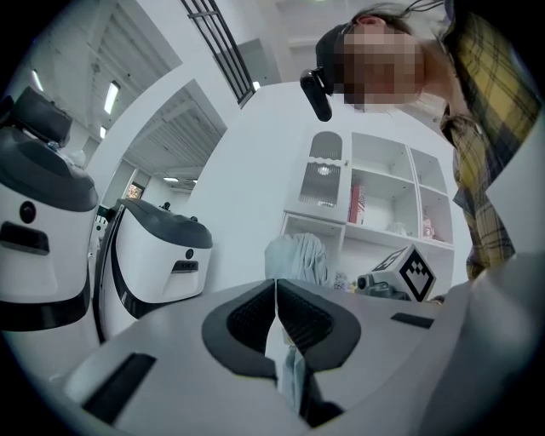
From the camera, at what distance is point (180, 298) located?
1.633 ft

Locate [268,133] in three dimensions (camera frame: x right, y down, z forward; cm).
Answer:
(-4.9, -89.3, 122.1)

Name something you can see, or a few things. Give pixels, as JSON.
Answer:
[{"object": "pale blue strip", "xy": [295, 383]}]

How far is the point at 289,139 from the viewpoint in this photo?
1.114 m

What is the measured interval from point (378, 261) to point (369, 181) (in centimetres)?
48.3

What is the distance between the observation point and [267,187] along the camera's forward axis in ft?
3.291

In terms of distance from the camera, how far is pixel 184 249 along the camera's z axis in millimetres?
525

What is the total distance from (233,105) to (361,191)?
1.949 meters

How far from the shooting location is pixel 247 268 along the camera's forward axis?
83.9cm

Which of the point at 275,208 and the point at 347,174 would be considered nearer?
the point at 347,174

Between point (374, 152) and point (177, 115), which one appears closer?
point (374, 152)

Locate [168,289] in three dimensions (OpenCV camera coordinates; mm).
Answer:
(-475, 329, 439)

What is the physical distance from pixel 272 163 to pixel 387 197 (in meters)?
0.923

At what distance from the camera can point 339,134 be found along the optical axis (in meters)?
0.669

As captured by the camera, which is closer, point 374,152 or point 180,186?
point 374,152

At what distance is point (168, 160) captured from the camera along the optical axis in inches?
124.71

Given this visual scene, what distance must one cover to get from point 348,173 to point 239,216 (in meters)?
0.796

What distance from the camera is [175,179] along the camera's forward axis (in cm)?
439.9
